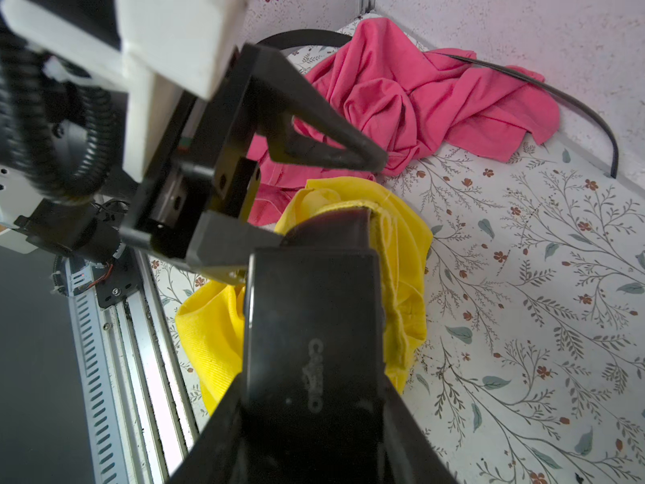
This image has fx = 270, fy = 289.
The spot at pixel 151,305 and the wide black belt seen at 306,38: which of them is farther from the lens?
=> The wide black belt seen at 306,38.
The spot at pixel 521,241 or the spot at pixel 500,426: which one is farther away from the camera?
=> The spot at pixel 521,241.
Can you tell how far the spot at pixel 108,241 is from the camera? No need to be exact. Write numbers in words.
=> Forty-four centimetres.
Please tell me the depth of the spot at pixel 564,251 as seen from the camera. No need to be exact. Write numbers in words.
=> Forty-one centimetres.
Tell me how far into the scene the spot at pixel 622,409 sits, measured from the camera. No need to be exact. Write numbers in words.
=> Thirty-three centimetres.
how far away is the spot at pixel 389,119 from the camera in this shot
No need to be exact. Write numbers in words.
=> Forty-six centimetres.
